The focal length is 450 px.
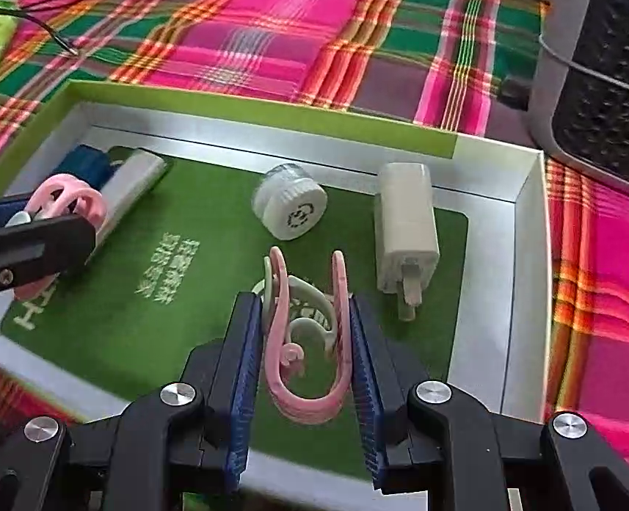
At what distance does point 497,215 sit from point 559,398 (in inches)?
3.39

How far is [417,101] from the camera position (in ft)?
0.77

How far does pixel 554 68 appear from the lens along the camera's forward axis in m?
0.17

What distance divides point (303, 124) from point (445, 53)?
0.456 ft

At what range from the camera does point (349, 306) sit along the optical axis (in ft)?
0.37

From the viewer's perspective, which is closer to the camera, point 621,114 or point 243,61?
point 621,114

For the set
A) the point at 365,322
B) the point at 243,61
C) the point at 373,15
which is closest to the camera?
the point at 365,322

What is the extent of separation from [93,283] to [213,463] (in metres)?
0.14

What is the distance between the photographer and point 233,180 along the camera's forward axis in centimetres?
20.8

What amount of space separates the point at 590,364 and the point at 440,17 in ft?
0.85

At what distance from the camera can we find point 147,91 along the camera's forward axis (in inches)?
7.84

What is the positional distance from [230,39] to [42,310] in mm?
203

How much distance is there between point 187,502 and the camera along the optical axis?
13.7 centimetres

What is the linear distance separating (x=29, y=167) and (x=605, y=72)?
278mm

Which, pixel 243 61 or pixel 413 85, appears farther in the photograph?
pixel 243 61

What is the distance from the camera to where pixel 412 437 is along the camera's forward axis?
3.04 inches

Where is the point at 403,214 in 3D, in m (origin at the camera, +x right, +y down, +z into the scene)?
(0.031, -0.014, 0.155)

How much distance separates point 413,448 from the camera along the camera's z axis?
75 millimetres

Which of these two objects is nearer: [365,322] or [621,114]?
[365,322]

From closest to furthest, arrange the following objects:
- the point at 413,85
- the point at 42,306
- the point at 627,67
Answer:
the point at 627,67 < the point at 42,306 < the point at 413,85

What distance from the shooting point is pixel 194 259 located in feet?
0.61

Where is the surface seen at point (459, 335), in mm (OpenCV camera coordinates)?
(56, 32, 166)

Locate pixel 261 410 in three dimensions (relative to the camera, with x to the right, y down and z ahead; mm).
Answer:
(-18, 56, 155)
